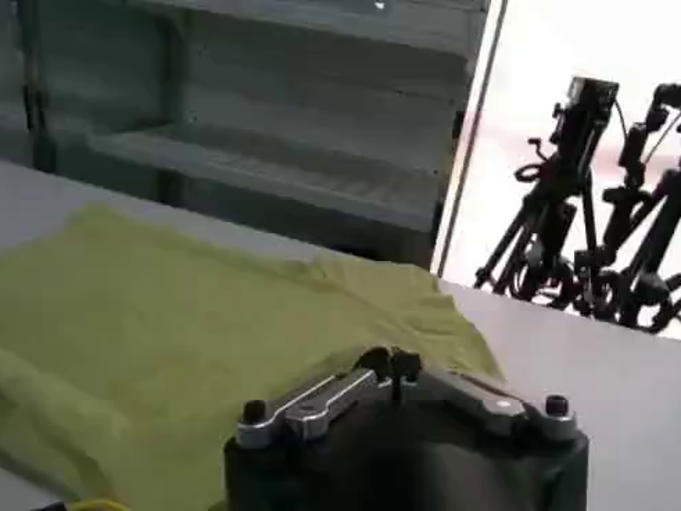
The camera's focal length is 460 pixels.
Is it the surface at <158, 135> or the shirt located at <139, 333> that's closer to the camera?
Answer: shirt located at <139, 333>
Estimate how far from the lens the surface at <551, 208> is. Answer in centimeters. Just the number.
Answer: 91.8
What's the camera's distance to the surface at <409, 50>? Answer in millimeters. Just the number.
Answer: 1214
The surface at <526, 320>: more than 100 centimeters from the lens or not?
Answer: no
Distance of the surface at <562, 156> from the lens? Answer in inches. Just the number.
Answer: 38.6
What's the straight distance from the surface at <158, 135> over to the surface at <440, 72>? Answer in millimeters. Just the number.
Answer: 793
